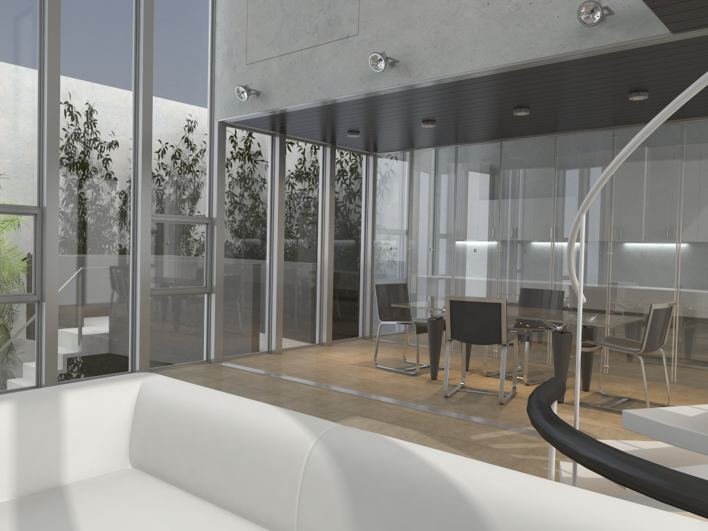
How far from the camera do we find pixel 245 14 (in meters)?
6.43

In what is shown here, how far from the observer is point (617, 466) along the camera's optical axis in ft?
6.16

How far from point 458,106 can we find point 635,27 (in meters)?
2.09

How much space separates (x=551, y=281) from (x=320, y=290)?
296cm

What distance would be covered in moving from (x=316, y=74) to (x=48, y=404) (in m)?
4.18

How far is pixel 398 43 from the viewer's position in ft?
16.9

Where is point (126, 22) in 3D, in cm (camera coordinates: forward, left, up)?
(601, 223, 238)

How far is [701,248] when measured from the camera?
20.2 feet

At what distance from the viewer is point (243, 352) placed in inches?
286

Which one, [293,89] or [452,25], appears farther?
[293,89]

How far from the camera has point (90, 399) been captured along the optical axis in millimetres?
2547

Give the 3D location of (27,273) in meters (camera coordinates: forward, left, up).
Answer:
(5.39, 2.87, -0.07)

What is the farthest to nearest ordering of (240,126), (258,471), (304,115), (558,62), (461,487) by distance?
(240,126)
(304,115)
(558,62)
(258,471)
(461,487)

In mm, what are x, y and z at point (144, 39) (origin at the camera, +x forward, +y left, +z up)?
(6044, 2062, 2225)

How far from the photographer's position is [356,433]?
2.00 metres

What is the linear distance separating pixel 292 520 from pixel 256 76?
5221 mm

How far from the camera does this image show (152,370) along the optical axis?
20.8ft

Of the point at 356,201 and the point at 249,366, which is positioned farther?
the point at 356,201

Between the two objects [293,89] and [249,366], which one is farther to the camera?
[249,366]

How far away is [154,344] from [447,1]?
4.32 metres

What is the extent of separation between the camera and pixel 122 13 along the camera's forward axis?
5975 millimetres

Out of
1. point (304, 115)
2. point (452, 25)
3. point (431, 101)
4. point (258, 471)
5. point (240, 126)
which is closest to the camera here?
point (258, 471)

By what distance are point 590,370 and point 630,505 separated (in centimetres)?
466
